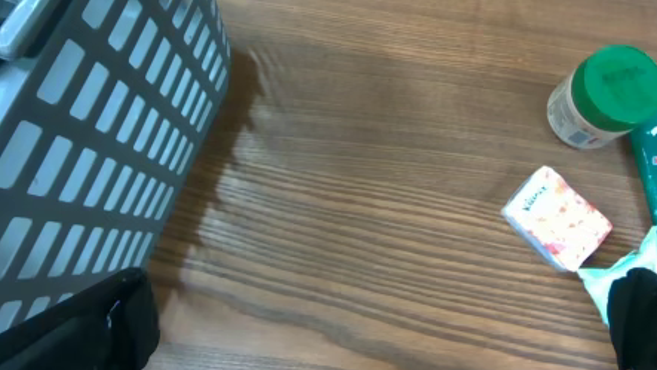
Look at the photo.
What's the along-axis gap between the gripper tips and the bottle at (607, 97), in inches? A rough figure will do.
11

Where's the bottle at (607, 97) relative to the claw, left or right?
right

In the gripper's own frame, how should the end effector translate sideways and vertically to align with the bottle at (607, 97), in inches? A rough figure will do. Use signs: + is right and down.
(7, 3)

